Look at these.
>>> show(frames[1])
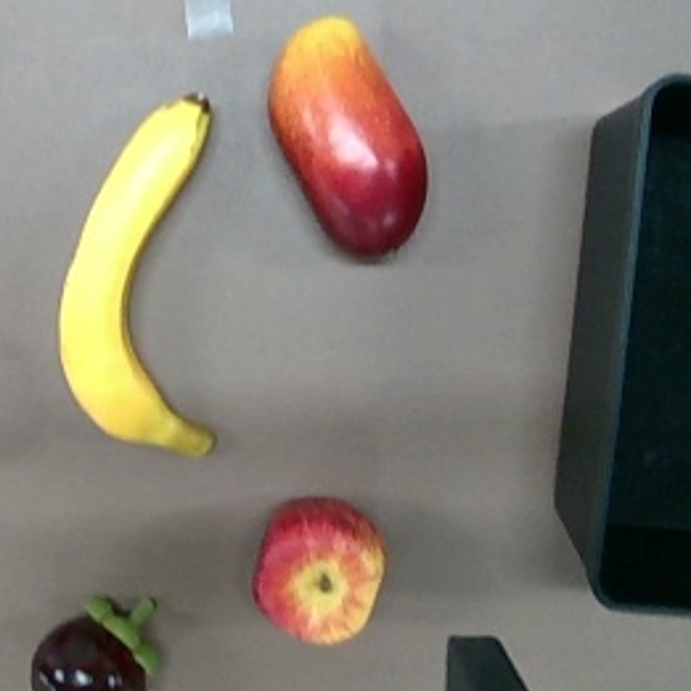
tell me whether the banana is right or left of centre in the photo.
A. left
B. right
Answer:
A
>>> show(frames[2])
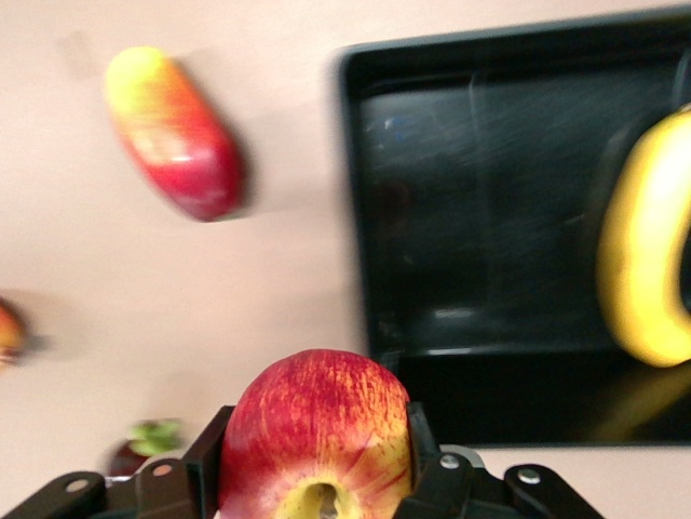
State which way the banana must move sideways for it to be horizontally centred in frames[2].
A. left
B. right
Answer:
A
